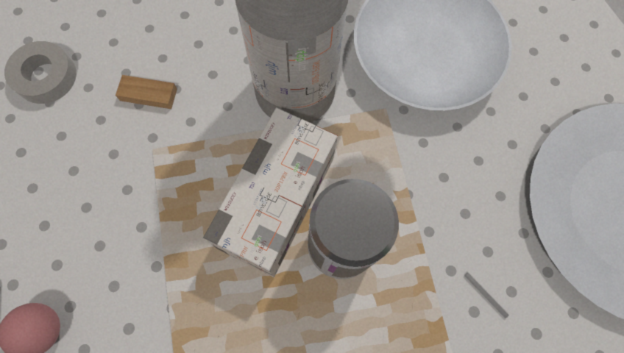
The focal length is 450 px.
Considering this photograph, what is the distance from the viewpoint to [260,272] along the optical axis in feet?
1.430

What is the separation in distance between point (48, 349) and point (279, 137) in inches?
11.31

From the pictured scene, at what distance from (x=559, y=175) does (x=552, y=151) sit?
0.082ft

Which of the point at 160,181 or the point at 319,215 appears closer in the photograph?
the point at 319,215

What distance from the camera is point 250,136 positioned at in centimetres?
47.7

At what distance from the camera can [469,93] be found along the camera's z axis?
47.9cm

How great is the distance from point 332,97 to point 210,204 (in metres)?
0.169

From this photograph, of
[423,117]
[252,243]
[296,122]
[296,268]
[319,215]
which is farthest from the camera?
[423,117]

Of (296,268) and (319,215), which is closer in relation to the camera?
(319,215)

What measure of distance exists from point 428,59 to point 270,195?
9.96 inches

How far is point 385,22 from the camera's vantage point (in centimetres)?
51.4

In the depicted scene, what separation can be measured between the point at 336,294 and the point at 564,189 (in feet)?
0.841

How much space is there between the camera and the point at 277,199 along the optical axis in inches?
15.19

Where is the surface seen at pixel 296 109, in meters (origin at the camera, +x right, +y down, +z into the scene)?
(-0.016, -0.066, 0.444)

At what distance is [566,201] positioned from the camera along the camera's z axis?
459mm

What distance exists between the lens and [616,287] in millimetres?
430

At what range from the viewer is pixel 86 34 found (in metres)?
0.512

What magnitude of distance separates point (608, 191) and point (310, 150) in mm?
316

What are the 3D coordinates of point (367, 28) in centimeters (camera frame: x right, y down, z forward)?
(6.2, -16.4, 50.0)

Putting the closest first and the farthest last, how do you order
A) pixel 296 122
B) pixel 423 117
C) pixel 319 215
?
pixel 319 215
pixel 296 122
pixel 423 117

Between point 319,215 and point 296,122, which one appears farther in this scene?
point 296,122

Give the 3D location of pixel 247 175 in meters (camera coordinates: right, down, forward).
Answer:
(-0.056, -0.001, 0.392)

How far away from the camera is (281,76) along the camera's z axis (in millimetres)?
386
